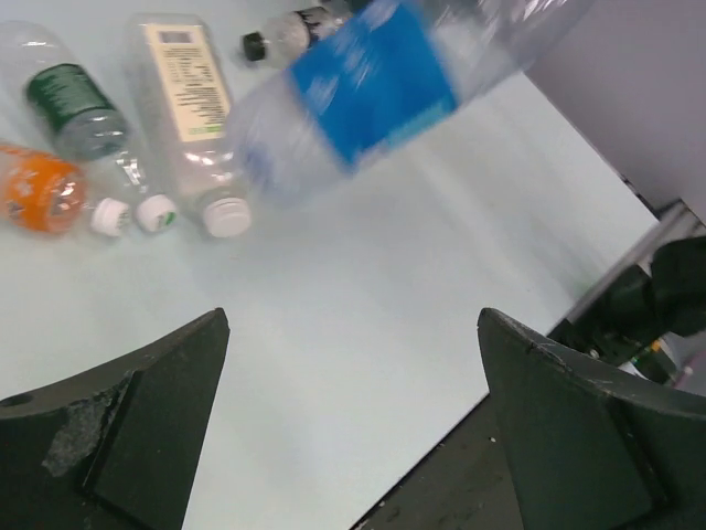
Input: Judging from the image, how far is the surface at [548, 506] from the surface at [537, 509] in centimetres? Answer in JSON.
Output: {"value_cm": 0.7}
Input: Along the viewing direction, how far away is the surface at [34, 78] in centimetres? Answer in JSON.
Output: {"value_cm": 36.0}
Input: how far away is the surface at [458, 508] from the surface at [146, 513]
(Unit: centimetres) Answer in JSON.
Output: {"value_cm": 35.6}
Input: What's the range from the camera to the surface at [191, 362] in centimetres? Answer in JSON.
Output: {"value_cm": 12.0}
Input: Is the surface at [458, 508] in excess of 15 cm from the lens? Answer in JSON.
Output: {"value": true}
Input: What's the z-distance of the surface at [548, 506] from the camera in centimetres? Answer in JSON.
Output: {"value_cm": 9.3}
